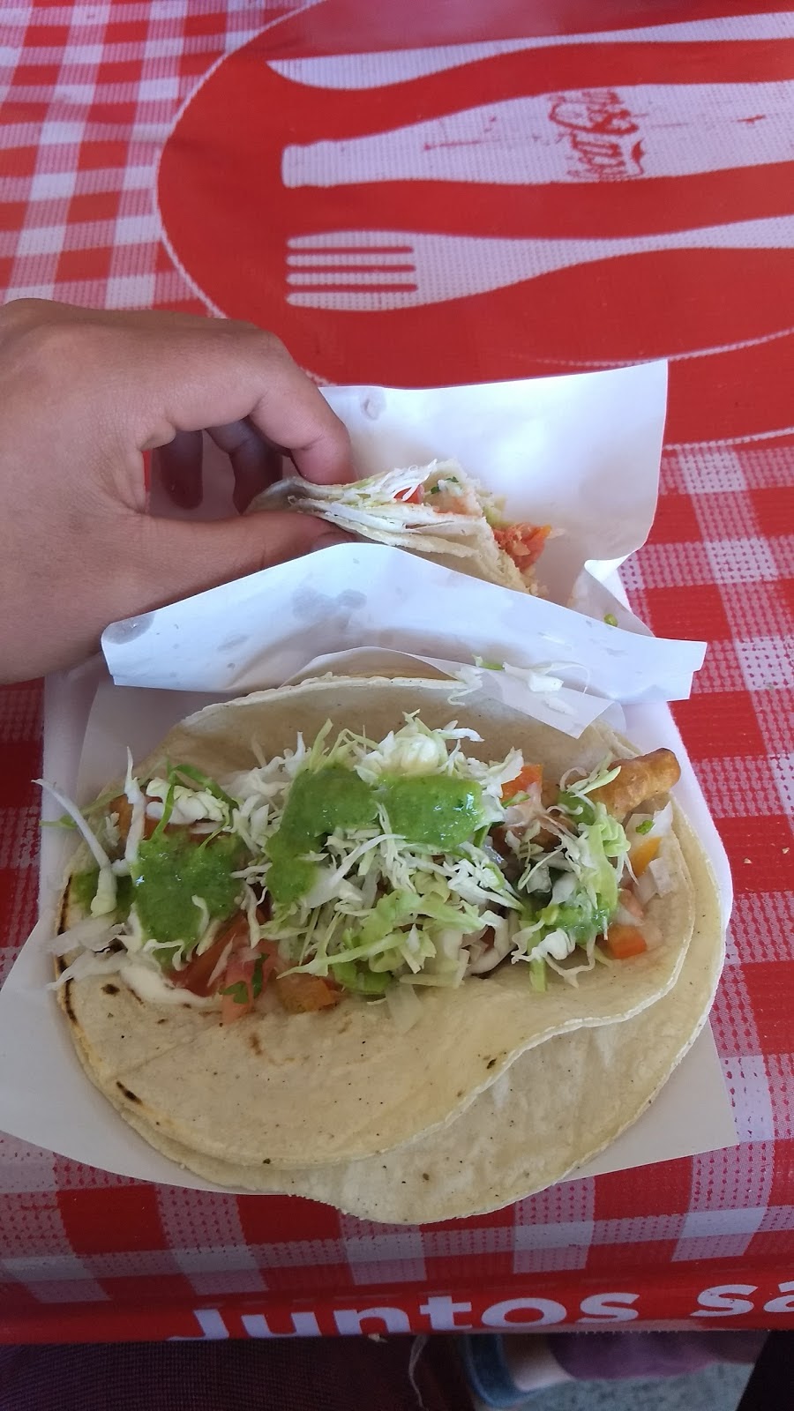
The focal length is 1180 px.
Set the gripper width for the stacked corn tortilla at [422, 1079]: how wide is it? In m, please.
Best guess: 0.135 m.
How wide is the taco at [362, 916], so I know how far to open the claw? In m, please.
I'd put it at 0.147 m.
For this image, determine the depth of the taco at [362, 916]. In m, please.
I'd say 0.270 m.
